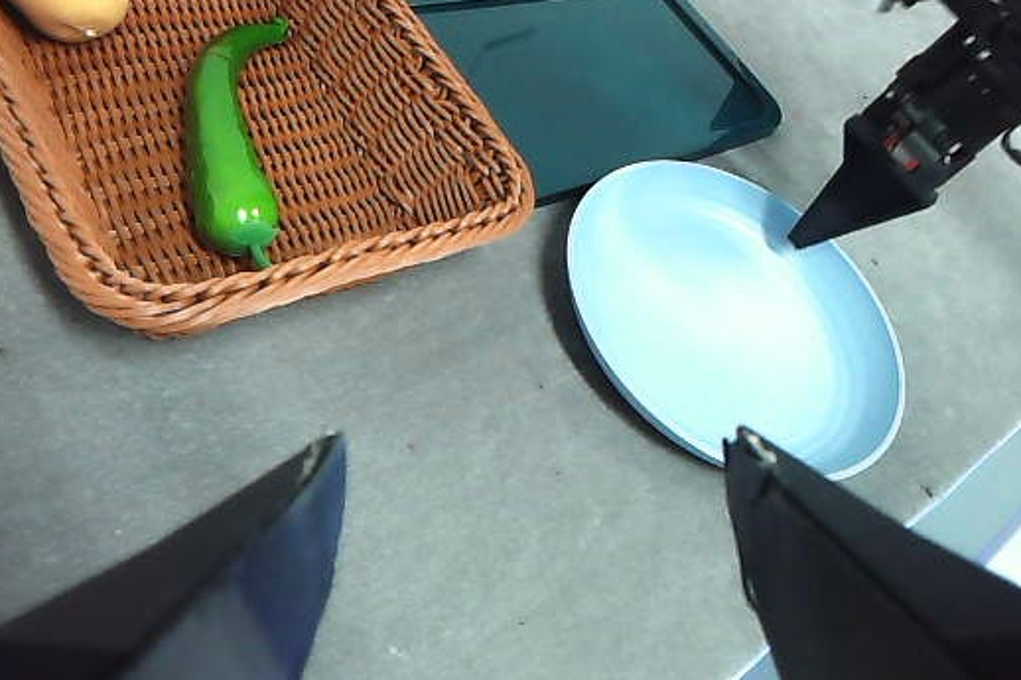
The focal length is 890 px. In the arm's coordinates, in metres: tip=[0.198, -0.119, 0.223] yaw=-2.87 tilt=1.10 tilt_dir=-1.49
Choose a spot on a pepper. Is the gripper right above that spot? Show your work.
Pepper: pixel (227, 150)
Where the gripper would land: below the image
Offset right in the image ≈ -0.074 m
Offset up in the image ≈ 0.215 m
Image right, in the arm's axes = (cos(yaw), sin(yaw)) = (cos(-2.87), sin(-2.87)) = (-0.963, -0.268)
Image up, in the arm's axes = (-sin(yaw), cos(yaw)) = (0.268, -0.963)
Move = offset right * image right + offset up * image up = -0.074 * (-0.963, -0.268) + 0.215 * (0.268, -0.963) = (0.129, -0.187) m
Target = tip + move = (0.198, -0.119) + (0.129, -0.187) = (0.327, -0.306) m
Length of the move = sqrt(0.129^2 + (-0.187)^2) = 0.227 m
Lined up (within 0.02 m)? 0.227 >= 0.02, so no
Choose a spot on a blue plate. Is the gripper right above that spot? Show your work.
Blue plate: pixel (730, 318)
Where the gripper would land: below the image
Offset right in the image ≈ 0.191 m
Offset up in the image ≈ 0.235 m
Image right, in the arm's axes = (cos(yaw), sin(yaw)) = (cos(-2.87), sin(-2.87)) = (-0.963, -0.268)
Image up, in the arm's axes = (-sin(yaw), cos(yaw)) = (0.268, -0.963)
Move = offset right * image right + offset up * image up = 0.191 * (-0.963, -0.268) + 0.235 * (0.268, -0.963) = (-0.121, -0.277) m
Target = tip + move = (0.198, -0.119) + (-0.121, -0.277) = (0.077, -0.396) m
Length of the move = sqrt((-0.121)^2 + (-0.277)^2) = 0.302 m
Lined up (within 0.02 m)? 0.302 >= 0.02, so no
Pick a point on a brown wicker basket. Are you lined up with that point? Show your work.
Brown wicker basket: pixel (407, 60)
Where the gripper would land: below the image
Offset right in the image ≈ -0.010 m
Offset up in the image ≈ 0.292 m
Image right, in the arm's axes = (cos(yaw), sin(yaw)) = (cos(-2.87), sin(-2.87)) = (-0.963, -0.268)
Image up, in the arm's axes = (-sin(yaw), cos(yaw)) = (0.268, -0.963)
Move = offset right * image right + offset up * image up = -0.010 * (-0.963, -0.268) + 0.292 * (0.268, -0.963) = (0.088, -0.279) m
Target = tip + move = (0.198, -0.119) + (0.088, -0.279) = (0.286, -0.398) m
Length of the move = sqrt(0.088^2 + (-0.279)^2) = 0.293 m
Lined up (within 0.02 m)? 0.293 >= 0.02, so no
